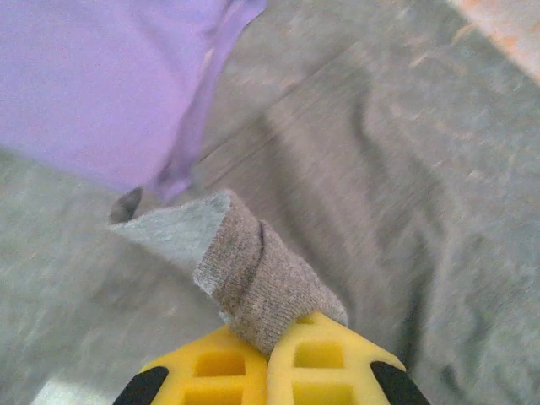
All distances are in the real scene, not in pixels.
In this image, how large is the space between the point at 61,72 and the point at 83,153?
0.188 feet

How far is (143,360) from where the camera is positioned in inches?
10.01

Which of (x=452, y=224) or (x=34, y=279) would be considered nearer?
(x=34, y=279)

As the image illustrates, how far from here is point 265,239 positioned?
0.08m

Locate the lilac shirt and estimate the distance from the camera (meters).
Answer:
(94, 84), 0.227 meters

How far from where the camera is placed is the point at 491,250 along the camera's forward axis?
37.2 centimetres

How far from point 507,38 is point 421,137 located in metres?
0.18

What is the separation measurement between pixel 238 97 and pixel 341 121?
0.10 meters

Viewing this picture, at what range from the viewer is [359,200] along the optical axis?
1.046ft

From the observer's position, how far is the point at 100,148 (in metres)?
0.23

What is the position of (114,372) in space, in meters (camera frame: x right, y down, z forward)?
(-0.114, 0.128, 0.248)

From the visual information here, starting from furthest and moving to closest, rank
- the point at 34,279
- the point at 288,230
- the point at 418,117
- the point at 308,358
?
the point at 418,117, the point at 288,230, the point at 34,279, the point at 308,358

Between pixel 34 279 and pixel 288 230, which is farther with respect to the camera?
pixel 288 230

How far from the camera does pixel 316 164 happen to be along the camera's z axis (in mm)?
305

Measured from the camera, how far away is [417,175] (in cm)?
34.1

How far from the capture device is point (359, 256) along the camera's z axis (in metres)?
0.32

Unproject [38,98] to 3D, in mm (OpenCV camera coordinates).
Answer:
(-151, -70, 219)

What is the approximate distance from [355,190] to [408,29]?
0.18m
